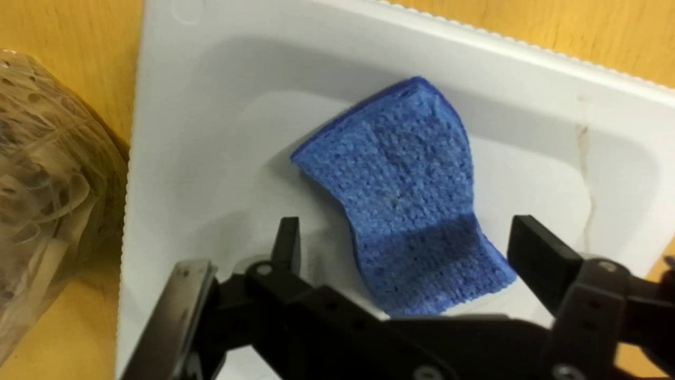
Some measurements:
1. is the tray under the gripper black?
No, the tray is white.
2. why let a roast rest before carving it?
Resting lets the juices settle back into the meat so less runs out when you cut it.
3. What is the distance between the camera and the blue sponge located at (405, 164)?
16.5 cm.
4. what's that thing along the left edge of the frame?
It looks like a clear plastic bag with tan, curly strips inside.
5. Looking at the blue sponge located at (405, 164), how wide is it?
6.2 cm.
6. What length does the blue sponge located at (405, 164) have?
10.8 cm.
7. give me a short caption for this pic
A robot gripper hovers over a blue sponge on a white tray.
